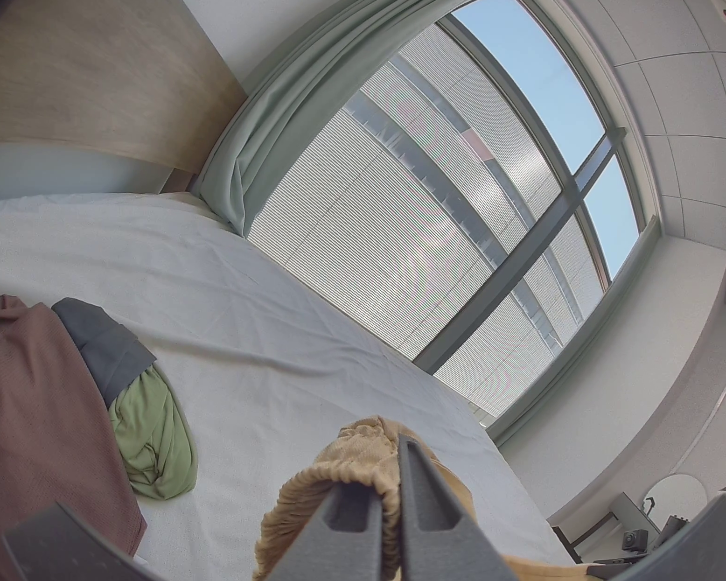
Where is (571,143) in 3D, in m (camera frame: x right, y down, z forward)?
(1.491, -1.137, 1.248)

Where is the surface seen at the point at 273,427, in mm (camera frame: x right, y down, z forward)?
(-151, 219, 348)

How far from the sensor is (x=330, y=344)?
0.783 meters

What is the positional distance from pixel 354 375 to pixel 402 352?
0.825m

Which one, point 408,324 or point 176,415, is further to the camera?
point 408,324

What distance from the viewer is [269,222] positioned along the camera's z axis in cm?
108.2

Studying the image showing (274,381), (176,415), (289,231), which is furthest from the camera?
(289,231)

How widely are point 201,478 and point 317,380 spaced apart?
358 millimetres

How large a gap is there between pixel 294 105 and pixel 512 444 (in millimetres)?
2556

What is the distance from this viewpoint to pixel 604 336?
4.597 ft

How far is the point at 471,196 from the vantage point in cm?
126.0

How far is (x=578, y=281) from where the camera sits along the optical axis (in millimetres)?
1489

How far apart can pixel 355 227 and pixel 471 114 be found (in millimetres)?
937

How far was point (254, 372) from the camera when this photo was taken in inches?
16.71

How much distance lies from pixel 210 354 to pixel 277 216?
2.778 feet

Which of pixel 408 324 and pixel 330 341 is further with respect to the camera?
pixel 408 324

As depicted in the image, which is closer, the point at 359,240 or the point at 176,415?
the point at 176,415

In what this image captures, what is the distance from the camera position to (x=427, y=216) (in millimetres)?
1236

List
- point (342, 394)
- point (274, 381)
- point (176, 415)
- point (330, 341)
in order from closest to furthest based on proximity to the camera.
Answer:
1. point (176, 415)
2. point (274, 381)
3. point (342, 394)
4. point (330, 341)

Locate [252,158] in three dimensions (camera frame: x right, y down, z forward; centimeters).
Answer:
(-44.9, -53.5, 88.2)

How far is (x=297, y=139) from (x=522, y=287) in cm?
151.6

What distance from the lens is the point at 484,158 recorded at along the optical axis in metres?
1.206

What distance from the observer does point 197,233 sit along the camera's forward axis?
698mm
